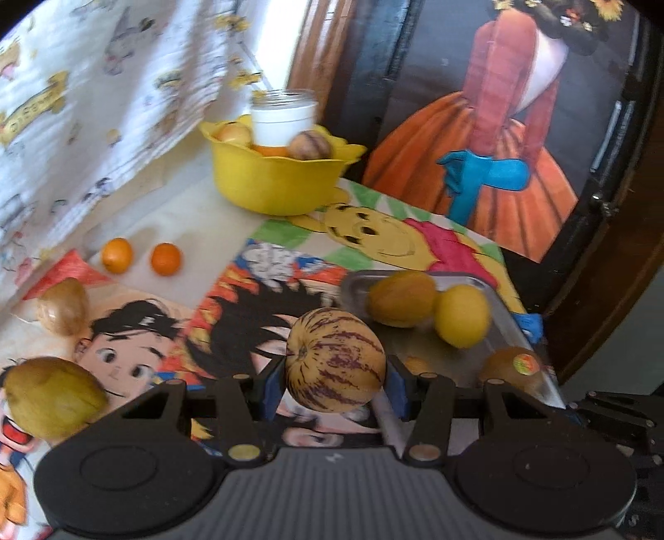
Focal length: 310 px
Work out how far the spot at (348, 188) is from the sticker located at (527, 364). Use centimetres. My estimate is 40.8 cm.
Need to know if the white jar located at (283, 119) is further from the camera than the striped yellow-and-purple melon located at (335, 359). yes
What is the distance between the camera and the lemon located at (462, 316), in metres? It's roughly 0.261 m from the lens.
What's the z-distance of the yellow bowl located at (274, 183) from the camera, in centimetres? Maybe 33.3 cm.
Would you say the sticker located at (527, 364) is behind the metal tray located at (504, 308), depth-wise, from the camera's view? no
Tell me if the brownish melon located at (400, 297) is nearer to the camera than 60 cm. yes
